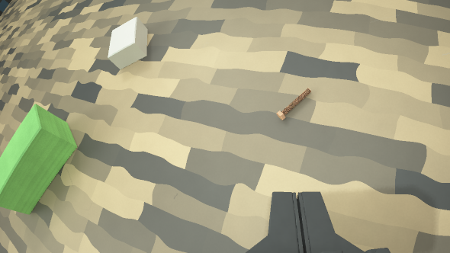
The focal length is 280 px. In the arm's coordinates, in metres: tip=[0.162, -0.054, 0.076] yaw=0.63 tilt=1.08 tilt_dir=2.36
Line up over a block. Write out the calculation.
Block: at (128, 43)
Where the gripper would land, going straight down: (302, 216)
Offset right in the image ≈ -0.116 m
Offset up in the image ≈ 0.119 m
Image right, in the arm's axes = (cos(yaw), sin(yaw)) = (cos(0.63), sin(0.63)) = (0.808, 0.589)
Image up, in the arm's axes = (-sin(yaw), cos(yaw)) = (-0.589, 0.808)
Move = offset right · image right + offset up · image up = -0.116 · (0.808, 0.589) + 0.119 · (-0.589, 0.808) = (-0.164, 0.028) m
Target = tip + move = (0.162, -0.054) + (-0.164, 0.028) = (-0.002, -0.026) m
Distance to move = √((-0.164)² + 0.028²) = 0.166 m
Already lined up (within 0.02 m)? 0.166 ≥ 0.02, so no
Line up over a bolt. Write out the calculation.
Bolt: at (293, 104)
Where the gripper would land, going straight down: (302, 216)
Offset right in the image ≈ -0.002 m
Offset up in the image ≈ 0.057 m
Image right, in the arm's axes = (cos(yaw), sin(yaw)) = (cos(0.63), sin(0.63)) = (0.808, 0.589)
Image up, in the arm's axes = (-sin(yaw), cos(yaw)) = (-0.589, 0.808)
Move = offset right · image right + offset up · image up = -0.002 · (0.808, 0.589) + 0.057 · (-0.589, 0.808) = (-0.035, 0.045) m
Target = tip + move = (0.162, -0.054) + (-0.035, 0.045) = (0.127, -0.009) m
Distance to move = √((-0.035)² + 0.045²) = 0.057 m
Already lined up (within 0.02 m)? 0.057 ≥ 0.02, so no
